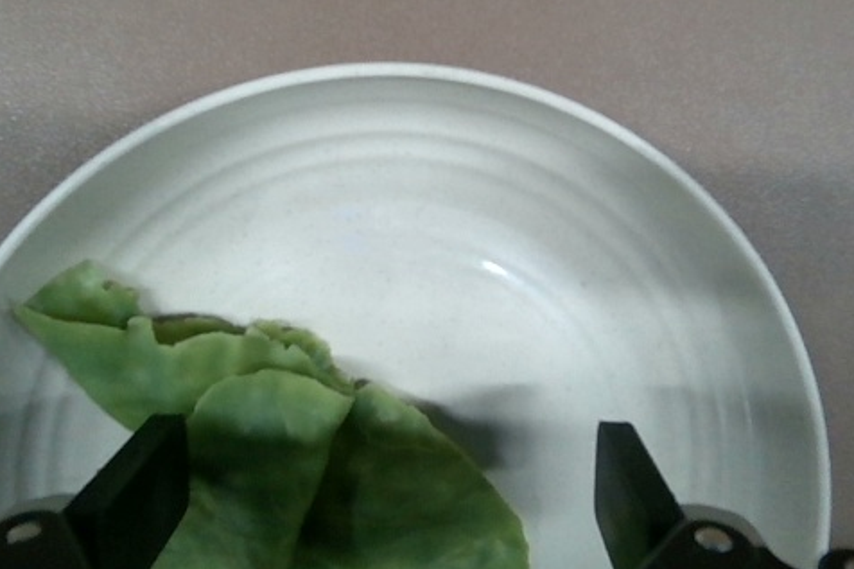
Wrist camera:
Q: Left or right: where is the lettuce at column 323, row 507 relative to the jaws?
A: left
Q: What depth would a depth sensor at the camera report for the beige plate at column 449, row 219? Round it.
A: 0.16 m
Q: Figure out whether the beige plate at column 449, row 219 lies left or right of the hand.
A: right
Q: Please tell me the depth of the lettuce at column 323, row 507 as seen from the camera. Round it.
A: 0.16 m
